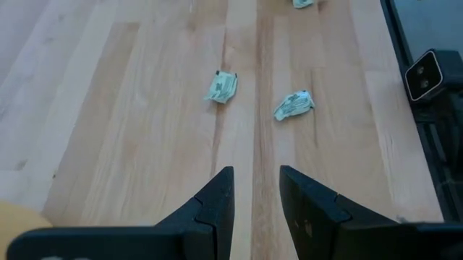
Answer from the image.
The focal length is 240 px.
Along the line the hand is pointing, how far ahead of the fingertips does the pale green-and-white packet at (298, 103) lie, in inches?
7.0 in

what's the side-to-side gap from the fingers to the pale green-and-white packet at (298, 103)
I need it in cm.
6.7 cm to the right

